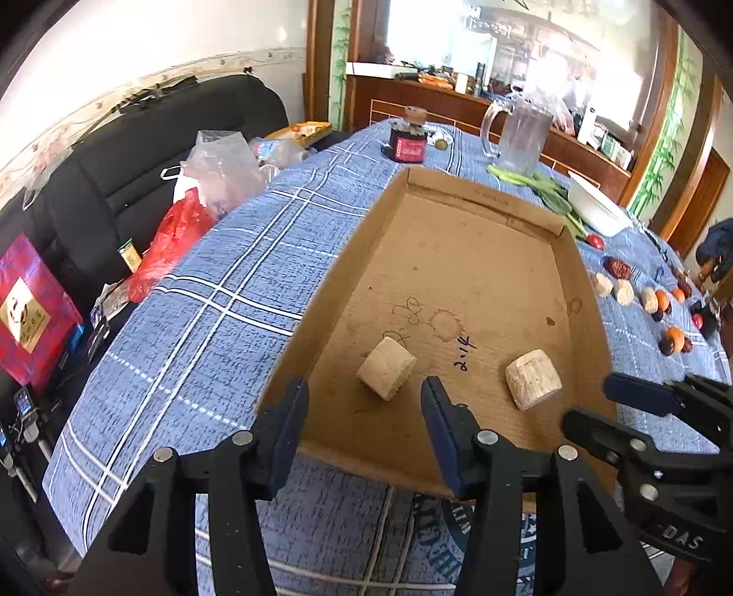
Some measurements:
Depth estimate for pixel [393, 418], please. I need it in cm. A rough figure will do. Tell me briefly.
Looks like 15 centimeters.
How much distance separates the camera from pixel [441, 185]? I need it in cm. A rough figure will do. Tell me briefly.
That's 29 centimeters.
Can you tell how far pixel [485, 400] is from the camera? I need it in cm. A rough figure will do. Tell me briefly.
It's roughly 16 centimeters from the lens.
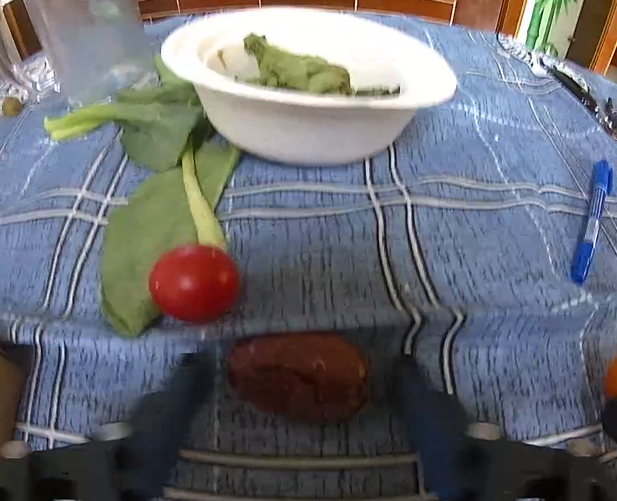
Depth estimate for pixel [481, 239], please. I need it in cm. A rough figure will do. Tell me briefly.
Looks like 16 centimeters.
How much distance separates the camera from pixel [307, 114]? I need it in cm. A rough figure will do. Tell me briefly.
That's 14 centimeters.
Can you tell how far pixel [447, 333] is from the camera? I need it in cm. A rough figure will do. Tell me briefly.
It's roughly 12 centimeters from the lens.
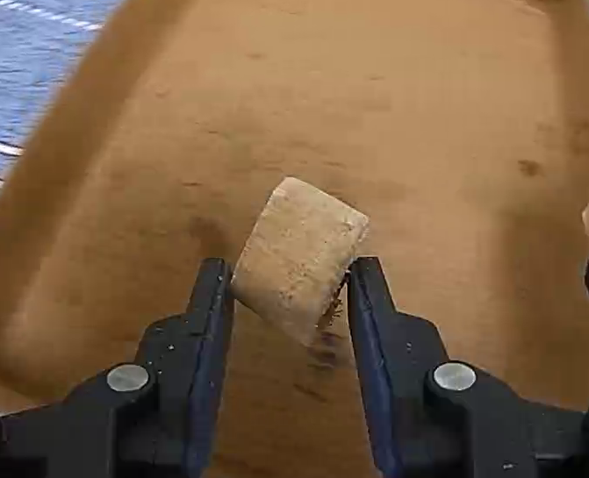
Depth estimate for pixel [456, 470], please. I need it in cm. A rough figure will do. Tell me briefly.
Looks like 7 centimeters.
How much distance separates the camera from pixel [203, 439]? I need it in cm. A rough figure will do. Tell me briefly.
That's 8 centimeters.
Can you tell how far pixel [102, 389] is from the camera? I need it in cm. A rough figure will do. Tell me briefly.
It's roughly 8 centimeters from the lens.
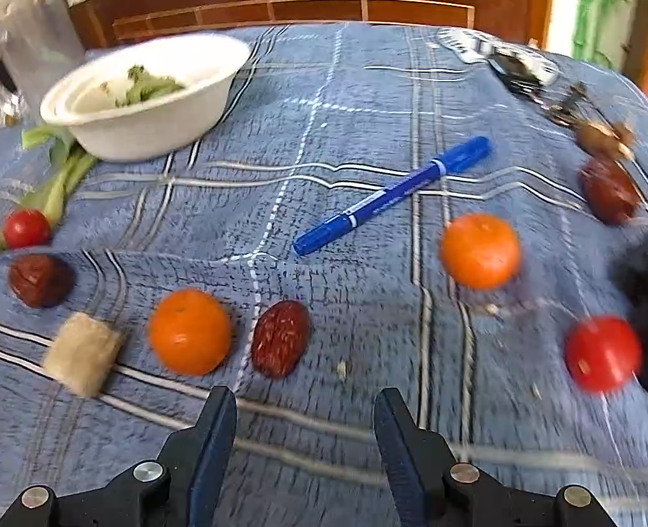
Depth estimate for pixel [215, 488], please. I need it in cm. A rough figure will do. Tell me briefly.
Looks like 8 centimeters.
How much distance separates the camera from pixel [296, 446]? I need it in cm. A rough figure will do. Tell me briefly.
That's 12 centimeters.
Can you tell how far pixel [476, 173] is from the camera? I need it in cm. A rough figure will do. Tell me briefly.
It's roughly 21 centimeters from the lens.
